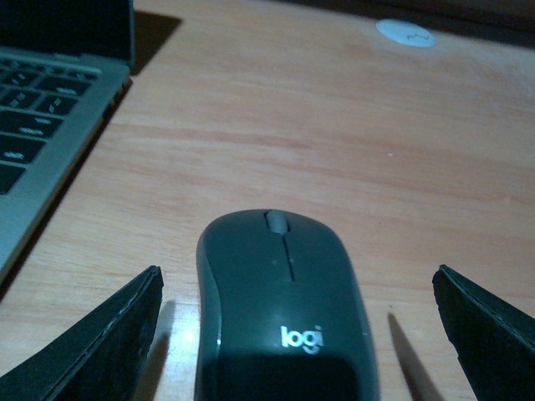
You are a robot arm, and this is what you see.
[request] how far is the laptop keyboard at 38,134 off the gripper centerline, left or right? Give it in inches.
[reply] The left-right offset of the laptop keyboard at 38,134 with respect to the end effector is 5 inches to the left.
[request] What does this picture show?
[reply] It shows a gripper's two black fingers on either side of a dark computer mouse on a wooden surface, with part of a laptop and a small pale disc also in view.
[request] tcp to the laptop keyboard at 38,134 along the approach axis, how far
Give it in inches.
[reply] For the fingertips to be even with the laptop keyboard at 38,134, the arm must advance 3 inches.
[request] alignment move for the small flat white disc at 405,32? Give it in inches.
[reply] To face the small flat white disc at 405,32 head-on, the hand should translate 6 inches to the right and 2 inches up.
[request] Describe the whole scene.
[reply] A dark computer mouse with a white "logi" logo sits on a light wooden surface, between two black gripper fingers. Part of an open laptop with black keys is at the left edge. A small, flat, pale disc lies on the surface near the top right.
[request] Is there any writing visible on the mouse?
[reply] Yes, the mouse has writing on it.
